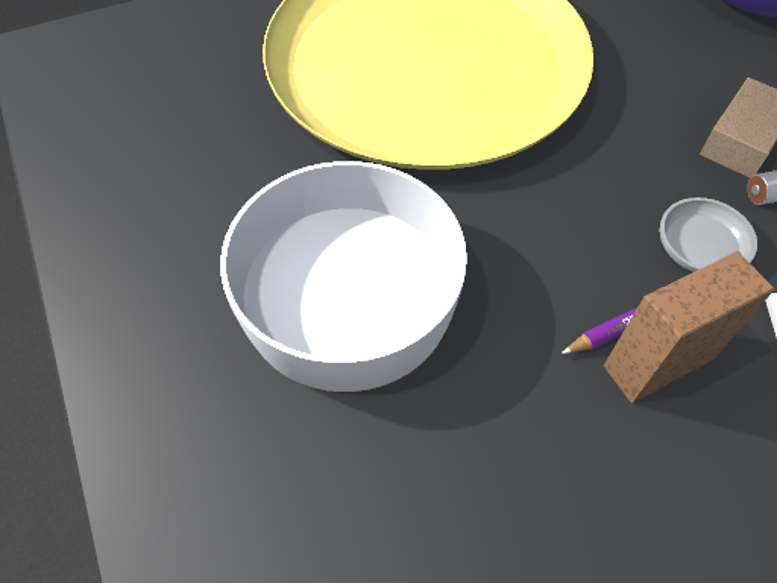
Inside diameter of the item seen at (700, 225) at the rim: 4.9cm
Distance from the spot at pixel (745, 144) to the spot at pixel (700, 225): 5.8cm
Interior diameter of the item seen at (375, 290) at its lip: 11.7cm
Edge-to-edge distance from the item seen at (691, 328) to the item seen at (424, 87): 13.3cm
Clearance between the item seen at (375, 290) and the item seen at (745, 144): 18.2cm
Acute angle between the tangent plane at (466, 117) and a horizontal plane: 0 degrees
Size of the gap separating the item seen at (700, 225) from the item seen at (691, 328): 3.1cm
